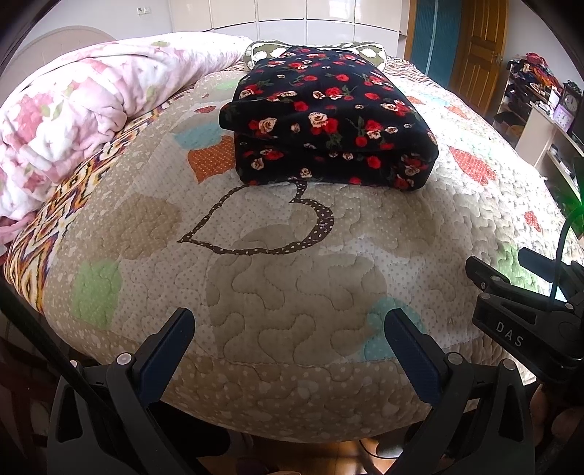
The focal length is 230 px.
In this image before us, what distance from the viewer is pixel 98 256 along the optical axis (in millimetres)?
167

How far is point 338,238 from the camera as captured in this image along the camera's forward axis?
17.4cm

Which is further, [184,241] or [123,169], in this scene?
[123,169]

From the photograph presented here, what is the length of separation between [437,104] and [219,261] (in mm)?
624

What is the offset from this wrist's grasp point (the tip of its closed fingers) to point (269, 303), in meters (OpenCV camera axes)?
(-0.014, 0.004, 0.016)

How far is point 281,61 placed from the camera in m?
0.240

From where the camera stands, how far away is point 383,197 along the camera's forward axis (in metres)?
0.202

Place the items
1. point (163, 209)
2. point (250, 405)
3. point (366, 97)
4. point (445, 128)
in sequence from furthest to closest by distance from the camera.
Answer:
point (445, 128) → point (163, 209) → point (366, 97) → point (250, 405)

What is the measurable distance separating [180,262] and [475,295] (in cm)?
24.9

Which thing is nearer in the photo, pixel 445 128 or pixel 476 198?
pixel 476 198

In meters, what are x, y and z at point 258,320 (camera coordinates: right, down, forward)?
(-0.021, 0.049, 0.140)

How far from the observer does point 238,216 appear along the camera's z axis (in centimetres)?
19.6

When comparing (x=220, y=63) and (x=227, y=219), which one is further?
(x=220, y=63)

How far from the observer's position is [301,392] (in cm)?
11.9

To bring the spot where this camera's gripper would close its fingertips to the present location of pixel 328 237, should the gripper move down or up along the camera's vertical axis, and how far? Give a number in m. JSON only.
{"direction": "up", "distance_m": 0.041}

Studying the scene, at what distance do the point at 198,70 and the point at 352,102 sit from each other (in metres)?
0.656

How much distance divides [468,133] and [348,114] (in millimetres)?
380

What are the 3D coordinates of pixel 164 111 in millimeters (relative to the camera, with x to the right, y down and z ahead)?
(-294, -312, 397)

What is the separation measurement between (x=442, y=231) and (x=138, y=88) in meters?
0.659

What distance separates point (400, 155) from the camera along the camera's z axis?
0.178m

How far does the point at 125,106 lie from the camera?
1.171 ft

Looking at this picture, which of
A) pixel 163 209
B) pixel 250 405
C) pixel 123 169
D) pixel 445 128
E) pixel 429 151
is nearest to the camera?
pixel 250 405

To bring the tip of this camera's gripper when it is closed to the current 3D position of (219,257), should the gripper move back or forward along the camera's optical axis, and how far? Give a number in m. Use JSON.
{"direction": "forward", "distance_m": 0.038}

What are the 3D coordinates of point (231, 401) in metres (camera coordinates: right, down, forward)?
(-0.038, 0.100, 0.116)

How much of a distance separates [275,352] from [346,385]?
50 millimetres

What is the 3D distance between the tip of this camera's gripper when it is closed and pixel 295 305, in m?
0.015

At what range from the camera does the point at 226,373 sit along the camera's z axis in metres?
0.124
